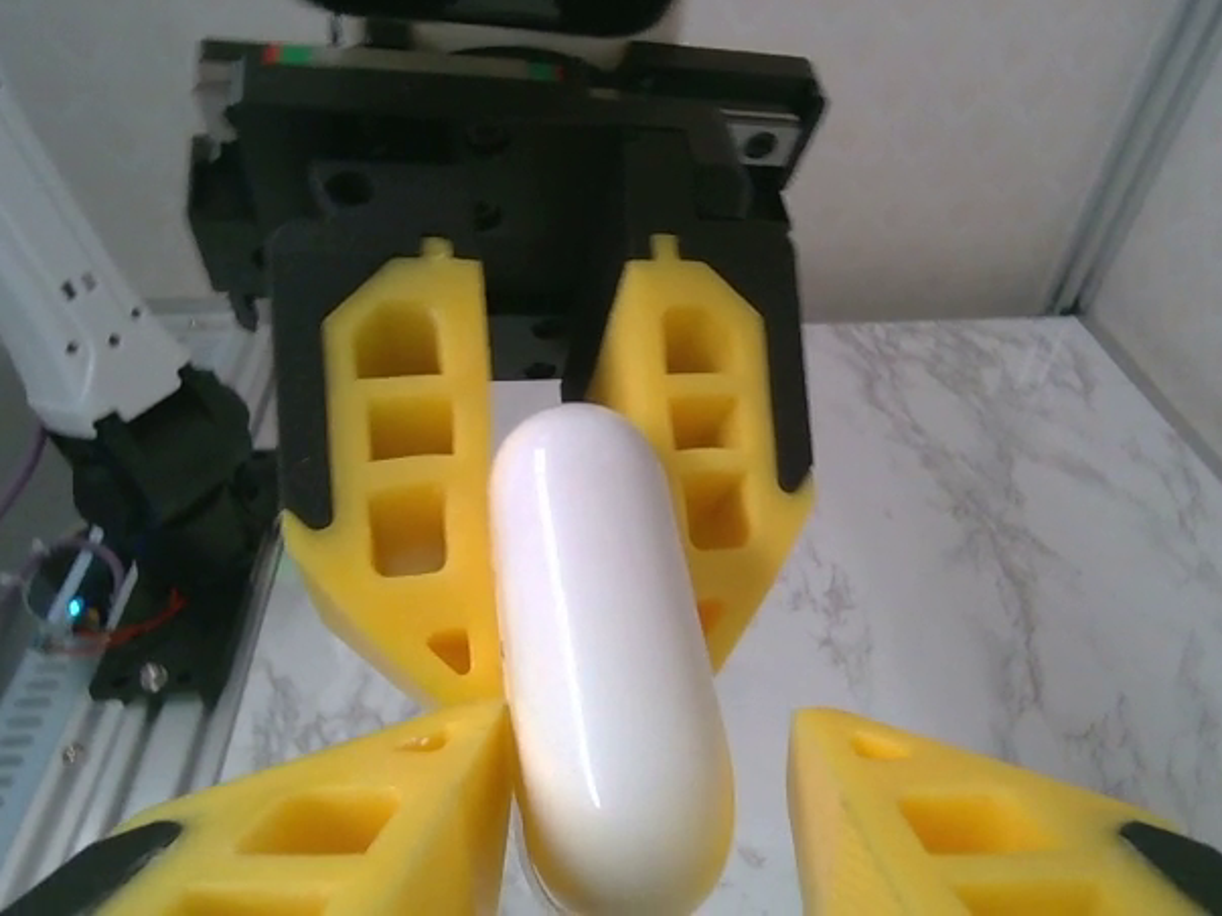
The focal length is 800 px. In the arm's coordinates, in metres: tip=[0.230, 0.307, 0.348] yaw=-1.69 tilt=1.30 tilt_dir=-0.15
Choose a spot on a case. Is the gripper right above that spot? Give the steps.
Case: at (604, 633)
Going straight down, the gripper lands at: (652, 739)
Error right in the image ≈ -0.006 m
Error up in the image ≈ 0.003 m
Image right, in the arm's axes = (cos(yaw), sin(yaw)) = (cos(-1.69), sin(-1.69)) = (-0.119, -0.993)
Image up, in the arm's axes = (-sin(yaw), cos(yaw)) = (0.993, -0.119)
Move = error right × image right + error up × image up = -0.006 × (-0.119, -0.993) + 0.003 × (0.993, -0.119) = (0.004, 0.006) m
Goal = tip + move = (0.230, 0.307) + (0.004, 0.006) = (0.234, 0.313) m
Distance to move = √(0.004² + 0.006²) = 0.007 m
Lined up (within 0.02 m)? 0.007 < 0.02, so yes
